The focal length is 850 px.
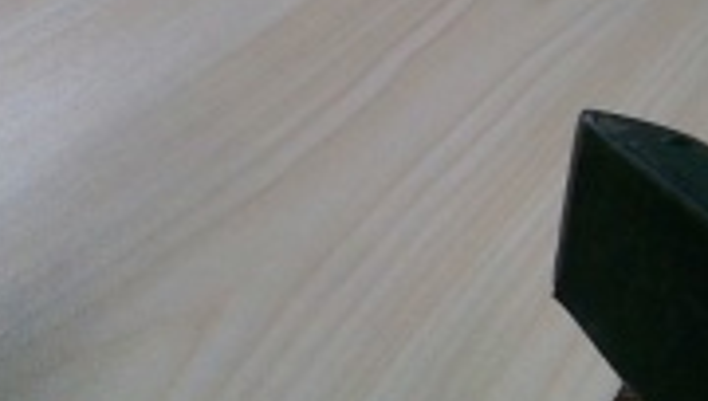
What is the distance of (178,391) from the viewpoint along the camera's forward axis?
0.148 m

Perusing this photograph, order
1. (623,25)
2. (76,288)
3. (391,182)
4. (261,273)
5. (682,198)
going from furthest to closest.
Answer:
(623,25)
(391,182)
(261,273)
(76,288)
(682,198)

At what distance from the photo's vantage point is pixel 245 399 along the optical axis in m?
0.154

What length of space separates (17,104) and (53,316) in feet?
0.136

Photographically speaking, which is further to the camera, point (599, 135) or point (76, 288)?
point (76, 288)

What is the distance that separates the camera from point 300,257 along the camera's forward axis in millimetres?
171

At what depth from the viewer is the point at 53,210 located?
14.8 cm

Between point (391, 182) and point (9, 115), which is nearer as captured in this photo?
point (9, 115)

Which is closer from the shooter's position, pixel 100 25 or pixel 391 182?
pixel 100 25

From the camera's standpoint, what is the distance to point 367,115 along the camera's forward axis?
0.196m

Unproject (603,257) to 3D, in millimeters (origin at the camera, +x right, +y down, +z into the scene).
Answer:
(25, 6, 99)

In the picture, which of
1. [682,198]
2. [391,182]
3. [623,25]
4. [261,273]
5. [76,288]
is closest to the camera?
[682,198]

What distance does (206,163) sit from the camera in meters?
0.169

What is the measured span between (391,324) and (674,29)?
14.8 cm

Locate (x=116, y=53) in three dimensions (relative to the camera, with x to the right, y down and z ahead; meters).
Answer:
(-0.049, -0.030, 0.168)

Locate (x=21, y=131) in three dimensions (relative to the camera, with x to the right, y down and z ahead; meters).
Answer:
(-0.062, -0.012, 0.151)

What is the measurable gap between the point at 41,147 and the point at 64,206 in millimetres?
12

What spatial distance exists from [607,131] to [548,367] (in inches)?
4.07

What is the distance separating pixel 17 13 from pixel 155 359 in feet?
0.241

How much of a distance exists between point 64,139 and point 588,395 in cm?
11.9

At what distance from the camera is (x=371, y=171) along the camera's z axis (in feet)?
0.623

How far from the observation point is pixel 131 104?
16.5cm

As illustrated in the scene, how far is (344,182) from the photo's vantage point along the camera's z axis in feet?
0.606
